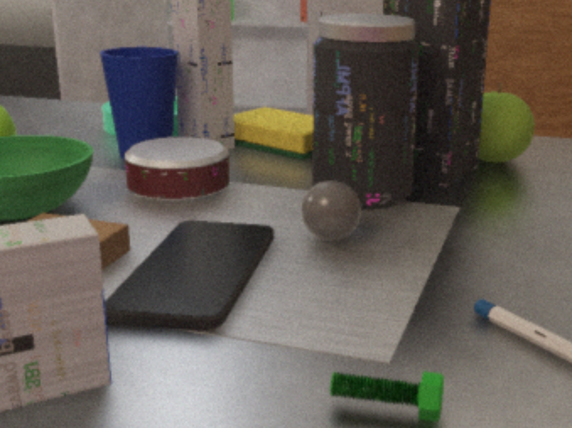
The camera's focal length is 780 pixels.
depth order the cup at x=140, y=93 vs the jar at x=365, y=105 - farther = The cup.
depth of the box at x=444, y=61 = 64.1 centimeters.
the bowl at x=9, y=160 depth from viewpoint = 66.4 centimeters.
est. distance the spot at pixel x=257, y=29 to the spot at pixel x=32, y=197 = 224.1 centimeters.
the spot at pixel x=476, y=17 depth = 65.8 centimeters.
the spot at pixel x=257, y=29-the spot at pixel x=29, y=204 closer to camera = The spot at pixel x=29, y=204.
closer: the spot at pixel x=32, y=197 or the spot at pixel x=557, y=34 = The spot at pixel x=32, y=197.
